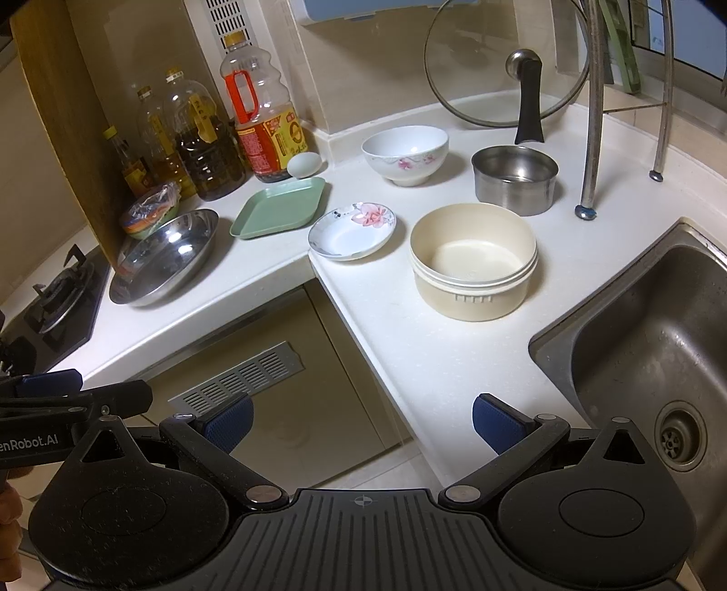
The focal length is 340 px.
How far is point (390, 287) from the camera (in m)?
0.335
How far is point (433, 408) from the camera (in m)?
0.244
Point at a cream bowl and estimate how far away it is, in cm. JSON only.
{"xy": [472, 259], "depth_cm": 33.6}
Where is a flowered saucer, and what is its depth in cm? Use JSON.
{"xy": [352, 230], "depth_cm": 41.3}
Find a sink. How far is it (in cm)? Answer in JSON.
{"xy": [654, 337], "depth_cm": 27.9}
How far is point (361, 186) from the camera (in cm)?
49.0
